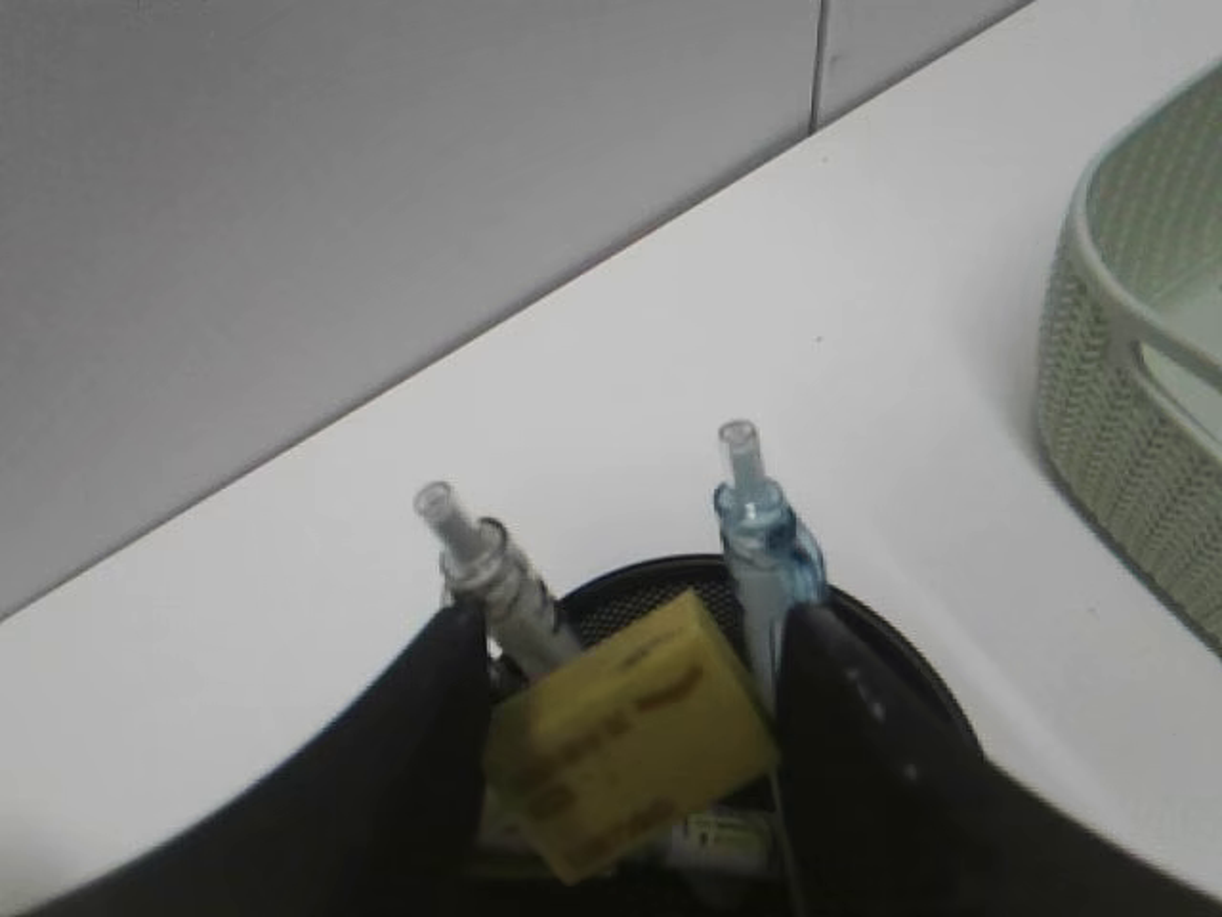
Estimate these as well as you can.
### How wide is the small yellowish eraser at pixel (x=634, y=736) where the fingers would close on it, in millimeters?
22 mm

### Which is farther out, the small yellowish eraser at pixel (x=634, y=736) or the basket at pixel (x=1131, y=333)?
The basket

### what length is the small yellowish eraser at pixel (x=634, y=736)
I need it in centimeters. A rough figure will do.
3 cm

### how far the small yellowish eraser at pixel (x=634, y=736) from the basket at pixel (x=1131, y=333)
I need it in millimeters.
133 mm

